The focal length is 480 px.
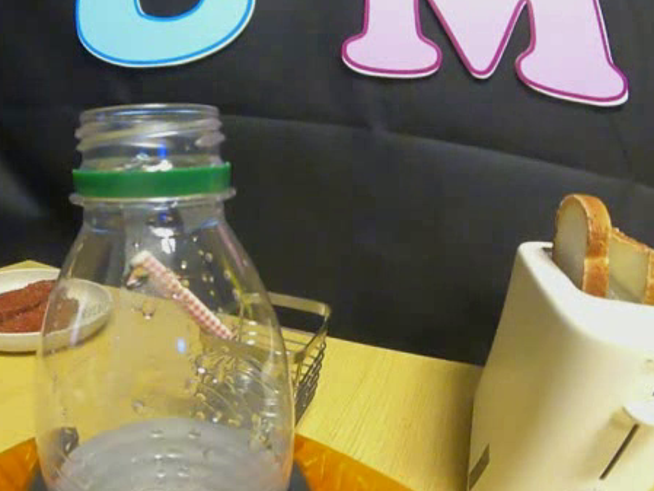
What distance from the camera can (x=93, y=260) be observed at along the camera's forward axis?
0.272ft

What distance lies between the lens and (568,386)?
189 millimetres

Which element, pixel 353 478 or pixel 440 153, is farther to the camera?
pixel 440 153

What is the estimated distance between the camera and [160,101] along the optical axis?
54.6cm

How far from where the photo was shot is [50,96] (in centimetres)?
58.6

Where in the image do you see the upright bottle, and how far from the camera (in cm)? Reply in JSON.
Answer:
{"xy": [168, 363], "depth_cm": 8.3}

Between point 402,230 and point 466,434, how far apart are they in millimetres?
253

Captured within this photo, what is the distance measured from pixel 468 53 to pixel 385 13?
0.338 ft

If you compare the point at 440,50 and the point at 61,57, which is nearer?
the point at 440,50

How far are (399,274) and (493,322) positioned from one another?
0.420ft

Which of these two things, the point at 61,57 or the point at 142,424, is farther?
the point at 61,57

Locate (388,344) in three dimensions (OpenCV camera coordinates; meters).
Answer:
(0.076, 0.130, 0.550)

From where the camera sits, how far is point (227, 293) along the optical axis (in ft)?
0.301

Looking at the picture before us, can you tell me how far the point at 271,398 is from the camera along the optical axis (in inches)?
3.81

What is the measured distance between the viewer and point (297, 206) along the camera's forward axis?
1.762 feet

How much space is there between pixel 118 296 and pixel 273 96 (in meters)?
0.481

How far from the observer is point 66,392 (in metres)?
0.081

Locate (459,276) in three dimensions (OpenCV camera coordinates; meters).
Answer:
(0.149, 0.037, 0.517)
